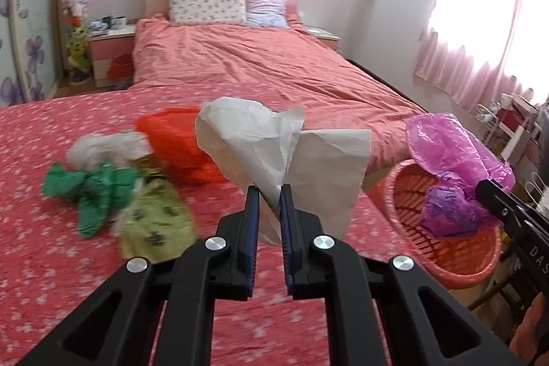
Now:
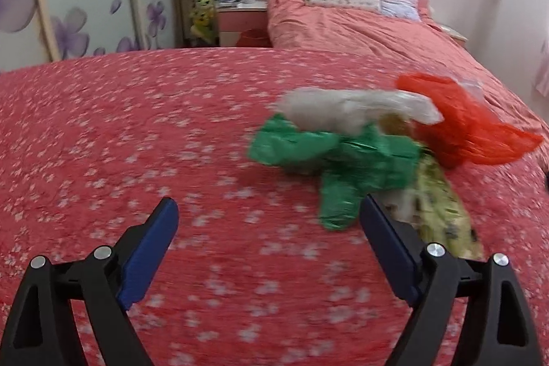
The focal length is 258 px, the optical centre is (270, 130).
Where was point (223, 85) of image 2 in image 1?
[45, 137]
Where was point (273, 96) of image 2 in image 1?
[73, 142]
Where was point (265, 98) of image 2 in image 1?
[68, 145]
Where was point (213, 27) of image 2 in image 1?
[87, 56]
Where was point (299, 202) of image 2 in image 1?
[69, 221]
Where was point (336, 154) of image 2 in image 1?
[83, 186]
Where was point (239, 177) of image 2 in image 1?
[41, 206]
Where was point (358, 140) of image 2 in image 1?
[96, 175]
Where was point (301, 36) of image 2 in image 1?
[159, 60]
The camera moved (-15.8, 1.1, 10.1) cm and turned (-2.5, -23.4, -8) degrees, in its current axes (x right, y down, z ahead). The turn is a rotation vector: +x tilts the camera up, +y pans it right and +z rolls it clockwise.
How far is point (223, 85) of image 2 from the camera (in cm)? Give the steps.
Match in image 1: (45, 137)
Lens distortion: too large to triangulate
Depth by eye ≈ 32.4 cm
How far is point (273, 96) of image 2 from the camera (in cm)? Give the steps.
Match in image 1: (73, 142)
Lens distortion: too large to triangulate
Depth by eye ≈ 30.9 cm
